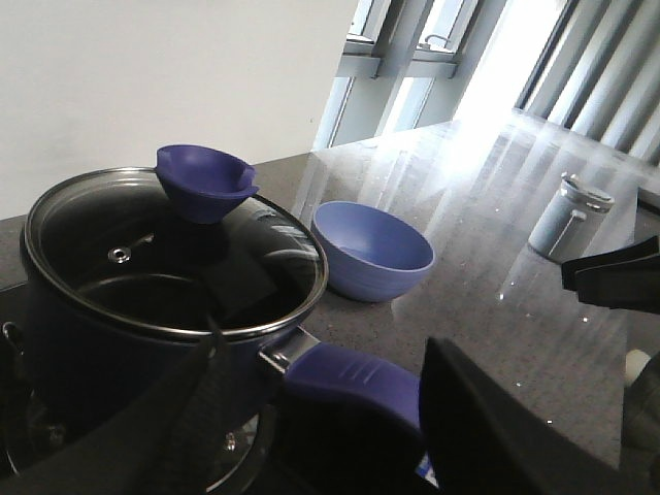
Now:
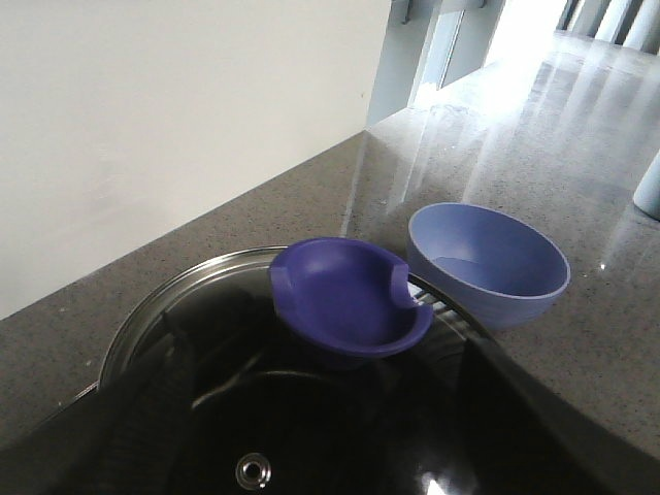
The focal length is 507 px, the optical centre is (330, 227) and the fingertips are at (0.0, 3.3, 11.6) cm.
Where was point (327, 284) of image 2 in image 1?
[197, 171]
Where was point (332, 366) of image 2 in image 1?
[186, 216]
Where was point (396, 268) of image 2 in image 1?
[246, 171]
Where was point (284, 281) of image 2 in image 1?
[166, 157]
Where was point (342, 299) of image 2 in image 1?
[205, 180]
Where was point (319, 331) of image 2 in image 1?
[182, 182]
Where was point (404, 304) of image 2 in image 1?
[240, 184]
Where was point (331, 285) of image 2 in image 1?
[202, 173]
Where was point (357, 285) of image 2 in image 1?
[218, 176]
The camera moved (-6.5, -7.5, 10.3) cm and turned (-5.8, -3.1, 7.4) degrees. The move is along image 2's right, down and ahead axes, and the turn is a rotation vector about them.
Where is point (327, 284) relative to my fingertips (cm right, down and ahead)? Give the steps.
Match in image 1: (197, 171)
Lens distortion: small
Corrected for the turn = (197, 171) rotated by (5.8, 3.1, -7.4) degrees = (215, 136)
Parallax in y = 136 − 284 = -148 px
Pixels from centre = 136 − 227 = -91 px
Depth = (focal length × move down − pixels from centre × move ahead) ÷ parallax = (507 × (-7.5) − (-91) × 10.3) ÷ (-148) = (-3802.5 − (-937.3)) ÷ (-148) = -2865.2 ÷ (-148) = 19.4 cm
Right of the camera = (x − centre x) × depth ÷ focal length = (327 − 330) × 19.4 ÷ 507 = -0.1 cm
Down from the camera = (y − centre y) × depth ÷ focal length = (284 − 227) × 19.4 ÷ 507 = 2.2 cm
From the fingertips = (right, down, depth) − fingertips = (-0.1, 2.2, 19.4) − (0.0, 3.3, 11.6) = (-0.1, -1.1, 7.8) cm
Between the fingers? no
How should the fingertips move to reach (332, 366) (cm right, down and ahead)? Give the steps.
Match in image 1: (186, 216)
Lens distortion: small
Corrected for the turn = (186, 216) rotated by (5.8, 3.1, -7.4) degrees = (211, 182)
Parallax in y = 182 − 366 = -184 px
Pixels from centre = 182 − 227 = -45 px
Depth = (focal length × move down − pixels from centre × move ahead) ÷ parallax = (507 × (-7.5) − (-45) × 10.3) ÷ (-184) = (-3802.5 − (-463.5)) ÷ (-184) = -3339 ÷ (-184) = 18.1 cm
Right of the camera = (x − centre x) × depth ÷ focal length = (332 − 330) × 18.1 ÷ 507 = 0.1 cm
Down from the camera = (y − centre y) × depth ÷ focal length = (366 − 227) × 18.1 ÷ 507 = 5.0 cm
From the fingertips = (right, down, depth) − fingertips = (0.1, 5.0, 18.1) − (0.0, 3.3, 11.6) = (0.1, 1.7, 6.5) cm
Between the fingers? no
